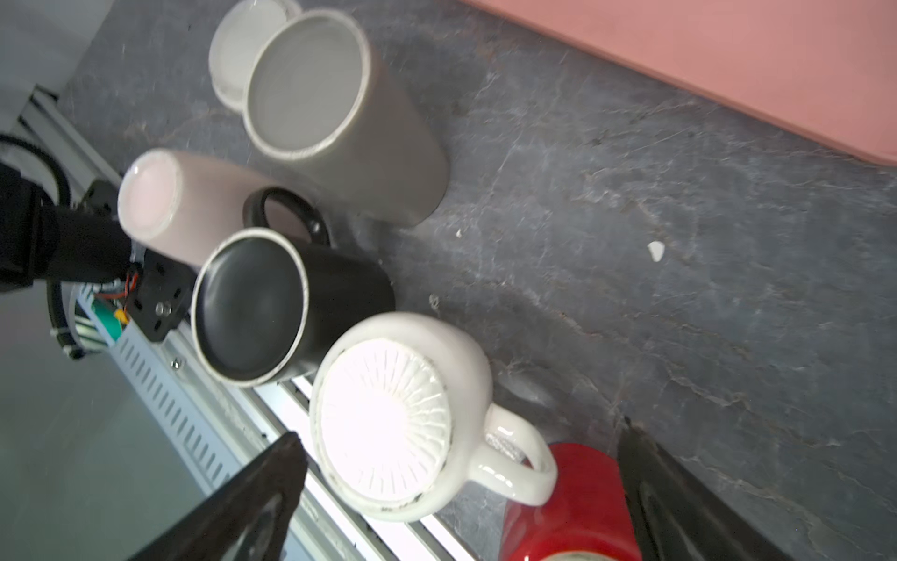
Would the part of the pink tray near (795, 61) be in the half of this photo touching the neighbouring image if the neighbour went on the right?
1) no 2) yes
Answer: 2
If the image were rotated by two quarter turns, would the pink tray near (795, 61) sit on the right or left?
1) left 2) right
Answer: 1
